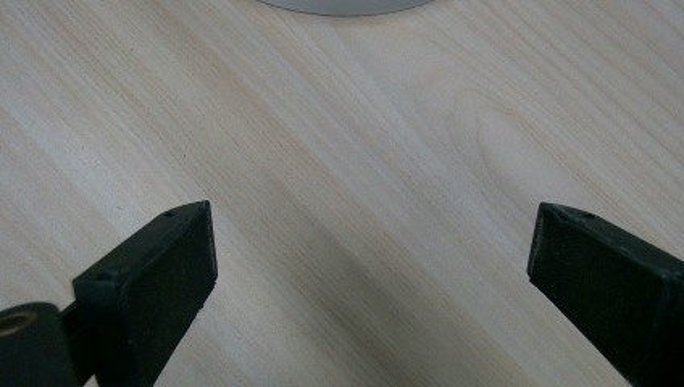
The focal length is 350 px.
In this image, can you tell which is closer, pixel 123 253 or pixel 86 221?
pixel 123 253

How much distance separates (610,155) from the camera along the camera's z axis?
157 mm

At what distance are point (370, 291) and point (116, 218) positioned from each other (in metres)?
0.106

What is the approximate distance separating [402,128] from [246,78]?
0.071 m

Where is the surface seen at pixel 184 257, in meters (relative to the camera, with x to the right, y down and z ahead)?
(-0.034, 0.014, 0.076)

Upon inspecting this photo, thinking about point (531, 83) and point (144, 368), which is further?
point (531, 83)

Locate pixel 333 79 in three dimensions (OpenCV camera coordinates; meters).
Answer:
(-0.004, -0.050, 0.154)

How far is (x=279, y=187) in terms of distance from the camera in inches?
5.75

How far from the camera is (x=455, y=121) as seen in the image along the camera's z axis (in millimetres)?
155

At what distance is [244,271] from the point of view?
5.53 inches

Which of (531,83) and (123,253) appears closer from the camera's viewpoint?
(123,253)

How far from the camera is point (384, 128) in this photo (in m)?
0.153

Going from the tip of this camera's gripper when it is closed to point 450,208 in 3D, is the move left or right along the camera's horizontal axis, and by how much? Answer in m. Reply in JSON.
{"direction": "right", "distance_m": 0.038}

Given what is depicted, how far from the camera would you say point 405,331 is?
0.140 metres

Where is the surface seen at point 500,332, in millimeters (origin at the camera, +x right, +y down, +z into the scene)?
(65, 57, 143)

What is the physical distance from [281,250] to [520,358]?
10.7cm

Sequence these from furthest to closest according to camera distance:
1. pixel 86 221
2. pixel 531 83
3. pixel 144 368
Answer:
pixel 531 83
pixel 86 221
pixel 144 368

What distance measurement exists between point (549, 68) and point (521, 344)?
12.3cm

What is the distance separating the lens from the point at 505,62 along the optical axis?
0.527 ft

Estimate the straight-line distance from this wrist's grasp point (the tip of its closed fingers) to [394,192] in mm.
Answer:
39

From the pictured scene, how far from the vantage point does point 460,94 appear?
0.515 feet

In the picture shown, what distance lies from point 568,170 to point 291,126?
12.4 cm

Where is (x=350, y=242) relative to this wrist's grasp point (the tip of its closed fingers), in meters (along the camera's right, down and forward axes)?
(-0.005, 0.014, 0.032)

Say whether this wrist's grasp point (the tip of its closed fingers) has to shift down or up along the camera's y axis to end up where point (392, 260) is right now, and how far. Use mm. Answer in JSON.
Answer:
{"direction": "down", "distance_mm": 21}

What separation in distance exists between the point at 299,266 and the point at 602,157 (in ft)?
0.469

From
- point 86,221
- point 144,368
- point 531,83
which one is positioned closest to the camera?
point 144,368

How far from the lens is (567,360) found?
14.3 cm
